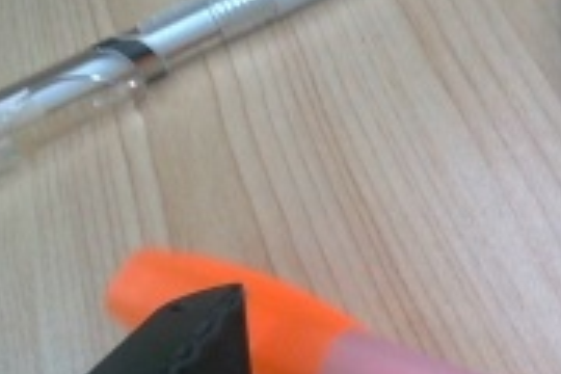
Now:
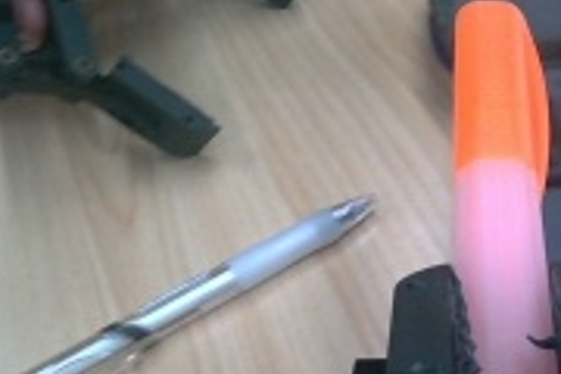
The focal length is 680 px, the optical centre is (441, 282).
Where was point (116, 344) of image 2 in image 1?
[113, 67]
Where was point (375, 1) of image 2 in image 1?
out of view
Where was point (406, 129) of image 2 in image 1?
out of view
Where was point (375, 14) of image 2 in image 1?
out of view
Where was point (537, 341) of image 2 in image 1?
moved
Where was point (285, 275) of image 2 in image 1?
out of view
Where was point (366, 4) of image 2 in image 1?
out of view
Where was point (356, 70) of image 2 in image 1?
out of view
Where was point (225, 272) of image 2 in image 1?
out of view
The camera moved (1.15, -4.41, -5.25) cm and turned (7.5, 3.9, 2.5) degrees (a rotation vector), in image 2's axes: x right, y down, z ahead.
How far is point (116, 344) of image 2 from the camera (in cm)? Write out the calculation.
Same point in image 1: (113, 67)
Lens distortion: small
With the camera's turn undone = (113, 67) rotated by (-7.5, -3.9, -2.5) degrees = (58, 171)
Shift in y = 171 - 344 = -173 px
Pixels from centre = 171 - 282 = -111 px
Depth = (focal length * move down - pixels from centre * move ahead) / shift = (680 * (-4.41) - (-111) * (-5.25)) / (-173) = (-2998.8 - 582.75) / (-173) = -3581.55 / (-173) = 20.7 cm
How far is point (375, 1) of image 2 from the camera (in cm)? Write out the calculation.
Same point in image 1: out of view, so can't triangulate
Estimated depth ~ 30.8 cm
